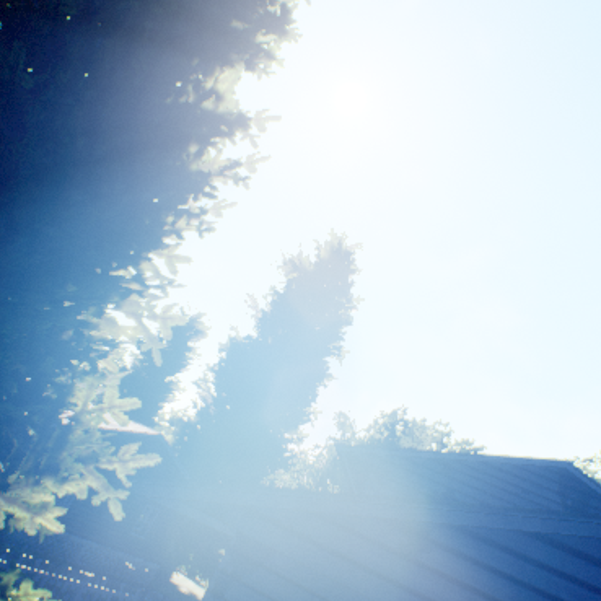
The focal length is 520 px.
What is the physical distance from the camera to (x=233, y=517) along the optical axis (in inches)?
241

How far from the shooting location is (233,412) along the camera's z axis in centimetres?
3326

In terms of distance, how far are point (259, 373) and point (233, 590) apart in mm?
26823

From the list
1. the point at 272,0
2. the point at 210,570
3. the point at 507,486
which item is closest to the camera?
the point at 272,0

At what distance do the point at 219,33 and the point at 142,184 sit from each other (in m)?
2.06

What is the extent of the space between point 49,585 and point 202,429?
17708mm

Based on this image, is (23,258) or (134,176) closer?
(23,258)

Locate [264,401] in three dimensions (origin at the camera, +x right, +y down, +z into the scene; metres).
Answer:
(-2.20, 6.49, 32.33)

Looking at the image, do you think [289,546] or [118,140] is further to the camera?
[118,140]

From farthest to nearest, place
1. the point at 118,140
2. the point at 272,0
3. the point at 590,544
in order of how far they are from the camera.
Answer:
the point at 272,0 > the point at 118,140 > the point at 590,544

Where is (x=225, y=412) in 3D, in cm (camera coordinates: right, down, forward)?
(-469, 728, 3266)

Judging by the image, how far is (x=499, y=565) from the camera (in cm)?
540

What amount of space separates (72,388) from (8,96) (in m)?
3.39

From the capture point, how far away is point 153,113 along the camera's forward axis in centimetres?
645

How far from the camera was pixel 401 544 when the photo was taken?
223 inches

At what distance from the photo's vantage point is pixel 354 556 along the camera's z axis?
568 centimetres

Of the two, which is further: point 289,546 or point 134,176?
point 134,176

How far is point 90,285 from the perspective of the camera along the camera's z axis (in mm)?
7217

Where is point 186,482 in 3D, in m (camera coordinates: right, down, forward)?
(-1.29, 2.10, 5.82)

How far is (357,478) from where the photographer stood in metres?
18.9

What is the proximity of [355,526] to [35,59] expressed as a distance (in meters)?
6.91

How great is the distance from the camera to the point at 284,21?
9795 millimetres

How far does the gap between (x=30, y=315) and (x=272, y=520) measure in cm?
348
